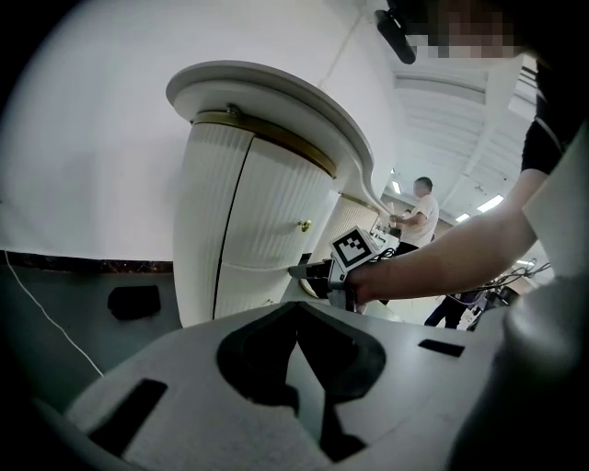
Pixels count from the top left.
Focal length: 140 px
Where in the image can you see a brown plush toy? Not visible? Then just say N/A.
N/A
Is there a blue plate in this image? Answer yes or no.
No.
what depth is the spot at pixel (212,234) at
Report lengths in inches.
9.0
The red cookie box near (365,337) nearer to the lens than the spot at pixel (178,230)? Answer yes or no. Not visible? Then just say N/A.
N/A
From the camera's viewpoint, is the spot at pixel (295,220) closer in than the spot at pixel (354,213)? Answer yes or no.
Yes.
